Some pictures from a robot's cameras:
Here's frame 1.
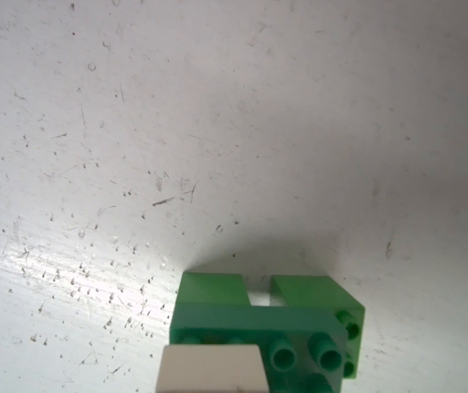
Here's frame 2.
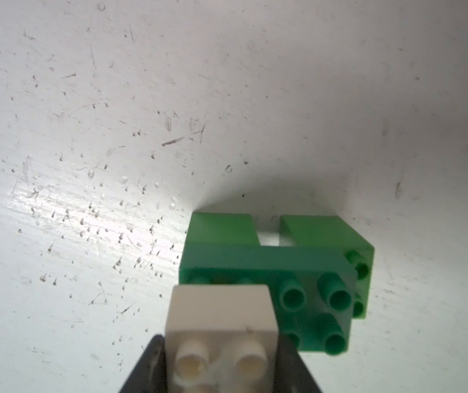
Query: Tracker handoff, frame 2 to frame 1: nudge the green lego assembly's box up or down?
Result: Down.
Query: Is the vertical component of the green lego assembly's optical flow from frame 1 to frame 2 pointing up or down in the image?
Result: Up.
